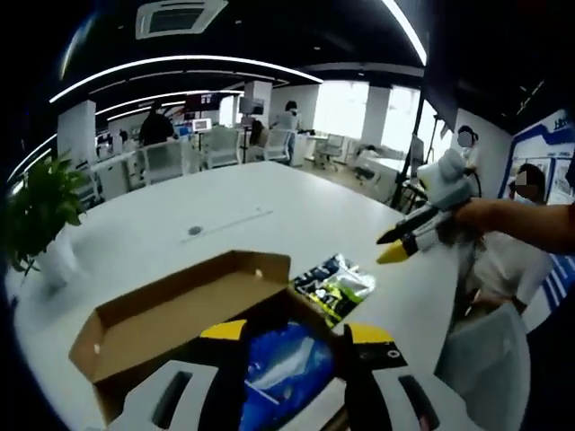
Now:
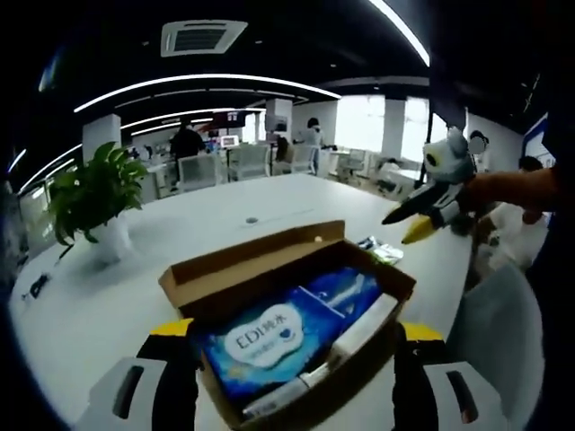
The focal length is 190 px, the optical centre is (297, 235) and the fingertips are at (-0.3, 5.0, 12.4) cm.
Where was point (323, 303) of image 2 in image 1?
[254, 382]
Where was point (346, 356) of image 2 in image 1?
out of view
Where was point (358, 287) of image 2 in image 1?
[303, 359]
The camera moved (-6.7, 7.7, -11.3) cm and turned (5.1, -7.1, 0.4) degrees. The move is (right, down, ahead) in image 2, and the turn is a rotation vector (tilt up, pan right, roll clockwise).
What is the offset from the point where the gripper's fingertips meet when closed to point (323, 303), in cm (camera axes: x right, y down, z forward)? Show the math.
In image 1: (254, 382)
Lens distortion: too large to triangulate
Depth ~ 25.9 cm
Right of the camera ~ 3.8 cm
Down from the camera ~ 9.9 cm
From the fingertips = (right, down, depth) - fingertips = (3.8, 9.9, 25.9) - (-0.3, 5.0, 12.4) = (4.1, 4.9, 13.5) cm
Between the fingers? no
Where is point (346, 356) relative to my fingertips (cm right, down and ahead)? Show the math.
In image 1: out of view, so can't triangulate
Depth ~ 17.3 cm
Right of the camera ~ 5.3 cm
Down from the camera ~ 13.4 cm
From the fingertips = (right, down, depth) - fingertips = (5.3, 13.4, 17.3) - (-0.3, 5.0, 12.4) = (5.6, 8.4, 4.9) cm
Between the fingers? no
